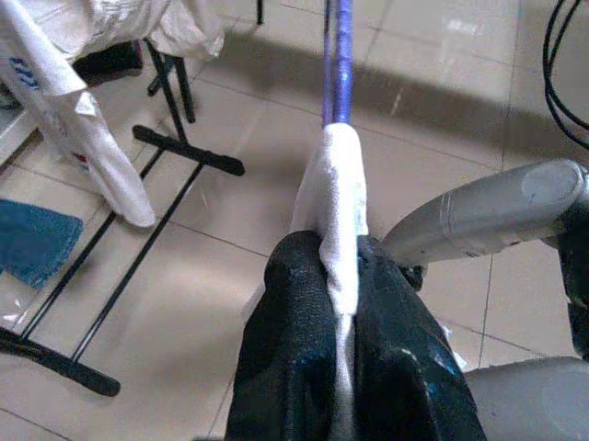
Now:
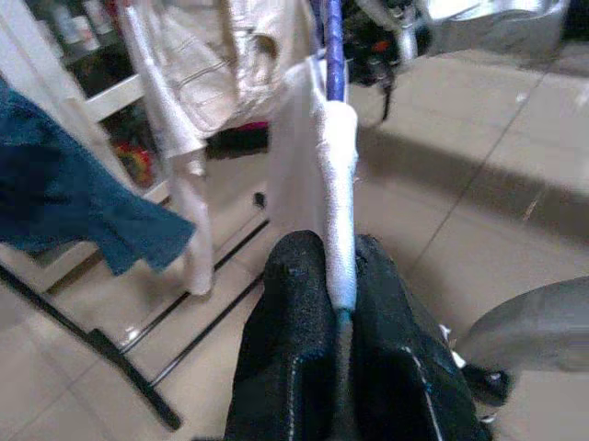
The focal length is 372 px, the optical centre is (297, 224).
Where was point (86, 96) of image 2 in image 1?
out of view
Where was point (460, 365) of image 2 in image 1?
hidden
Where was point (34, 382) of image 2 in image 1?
out of view
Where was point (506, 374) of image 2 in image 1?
[421, 267]
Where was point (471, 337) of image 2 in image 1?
[391, 243]
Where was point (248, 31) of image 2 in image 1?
out of view
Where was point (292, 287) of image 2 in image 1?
on the gripper
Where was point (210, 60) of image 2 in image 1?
out of view
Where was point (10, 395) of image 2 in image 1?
out of view
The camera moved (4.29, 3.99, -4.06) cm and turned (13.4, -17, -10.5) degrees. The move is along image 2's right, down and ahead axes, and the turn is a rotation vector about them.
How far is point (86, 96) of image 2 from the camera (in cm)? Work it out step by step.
Same point in image 1: out of view, so can't triangulate
Estimated depth ≈ 99.7 cm
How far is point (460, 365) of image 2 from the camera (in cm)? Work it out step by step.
Same point in image 1: hidden, so can't triangulate
Estimated depth ≈ 58.2 cm
